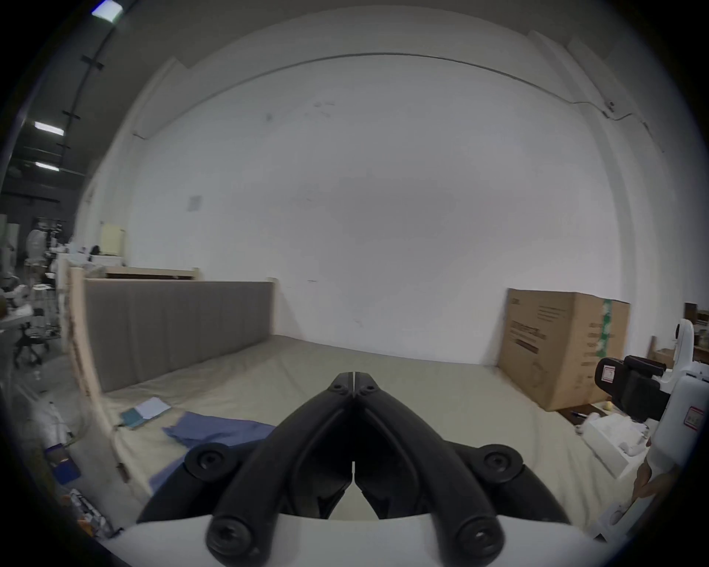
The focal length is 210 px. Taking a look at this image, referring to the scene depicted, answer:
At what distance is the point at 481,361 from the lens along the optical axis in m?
1.131

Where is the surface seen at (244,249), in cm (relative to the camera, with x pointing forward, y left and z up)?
(144.9, 84.0, 26.8)

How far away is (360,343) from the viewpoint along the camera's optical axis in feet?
4.212

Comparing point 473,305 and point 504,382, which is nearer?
point 504,382

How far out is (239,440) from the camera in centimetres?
35.8

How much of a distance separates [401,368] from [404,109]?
1.800 metres

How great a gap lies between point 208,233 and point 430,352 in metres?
1.993

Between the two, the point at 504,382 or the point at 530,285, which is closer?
the point at 504,382

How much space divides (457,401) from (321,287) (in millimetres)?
999

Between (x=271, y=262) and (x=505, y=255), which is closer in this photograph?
(x=505, y=255)

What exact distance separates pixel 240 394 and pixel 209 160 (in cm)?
218.2

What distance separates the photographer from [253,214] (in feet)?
4.704

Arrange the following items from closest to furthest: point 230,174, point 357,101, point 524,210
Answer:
point 524,210 < point 357,101 < point 230,174

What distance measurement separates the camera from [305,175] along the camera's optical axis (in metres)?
1.353

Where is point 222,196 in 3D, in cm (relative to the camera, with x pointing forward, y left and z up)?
(150.4, 116.5, 77.2)

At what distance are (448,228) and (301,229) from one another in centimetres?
95.1

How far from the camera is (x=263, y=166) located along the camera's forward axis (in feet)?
4.665

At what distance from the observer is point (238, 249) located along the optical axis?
4.791 feet

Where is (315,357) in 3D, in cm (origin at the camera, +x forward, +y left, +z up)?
(105.2, 20.9, -38.5)

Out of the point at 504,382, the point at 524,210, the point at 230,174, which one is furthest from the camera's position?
the point at 230,174

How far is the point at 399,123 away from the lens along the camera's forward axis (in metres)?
1.223

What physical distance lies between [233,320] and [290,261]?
1.870ft

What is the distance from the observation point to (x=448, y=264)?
118.6 centimetres
